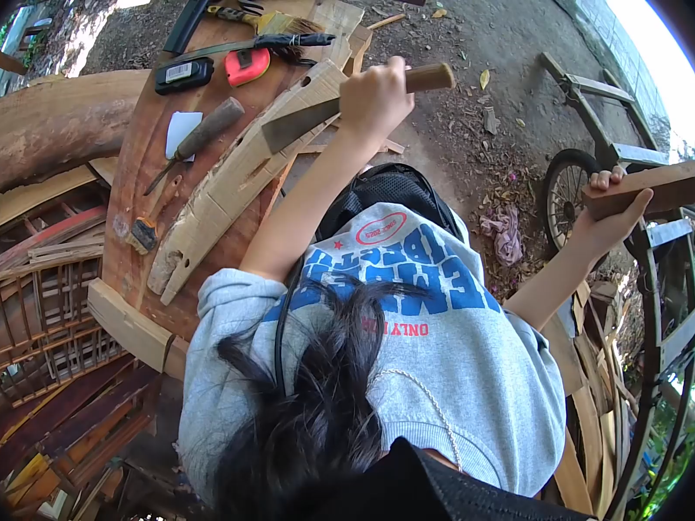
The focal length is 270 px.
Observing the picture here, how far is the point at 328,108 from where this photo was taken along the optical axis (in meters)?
0.29

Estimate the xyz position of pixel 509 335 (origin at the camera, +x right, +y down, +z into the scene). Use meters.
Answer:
(0.145, 0.066, 0.198)

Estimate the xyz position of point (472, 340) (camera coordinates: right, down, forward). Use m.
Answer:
(0.105, 0.066, 0.197)

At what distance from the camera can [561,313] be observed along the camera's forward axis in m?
1.23

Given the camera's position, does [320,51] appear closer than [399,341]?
No

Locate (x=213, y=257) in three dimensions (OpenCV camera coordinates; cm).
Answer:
(-22.4, -0.6, 40.6)

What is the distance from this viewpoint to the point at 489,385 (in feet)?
0.56

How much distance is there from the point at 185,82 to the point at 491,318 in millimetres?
498

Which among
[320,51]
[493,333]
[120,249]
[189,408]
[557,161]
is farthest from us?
[557,161]

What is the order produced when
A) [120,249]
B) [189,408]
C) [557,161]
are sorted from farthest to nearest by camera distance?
[557,161] → [120,249] → [189,408]

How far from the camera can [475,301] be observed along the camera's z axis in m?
0.21

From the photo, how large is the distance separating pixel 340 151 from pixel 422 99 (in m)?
1.13

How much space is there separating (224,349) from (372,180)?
305 mm

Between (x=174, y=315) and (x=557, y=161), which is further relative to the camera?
(x=557, y=161)

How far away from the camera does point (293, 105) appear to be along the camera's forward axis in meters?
0.31

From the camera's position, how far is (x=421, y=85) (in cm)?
23.0

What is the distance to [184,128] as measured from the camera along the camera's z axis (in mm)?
320

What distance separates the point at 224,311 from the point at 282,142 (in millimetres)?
227

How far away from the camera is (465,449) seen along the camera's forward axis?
14.4cm

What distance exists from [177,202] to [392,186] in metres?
0.35

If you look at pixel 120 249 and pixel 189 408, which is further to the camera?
pixel 120 249

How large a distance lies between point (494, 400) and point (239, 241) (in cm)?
39.6

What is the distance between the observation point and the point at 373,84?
22.5cm
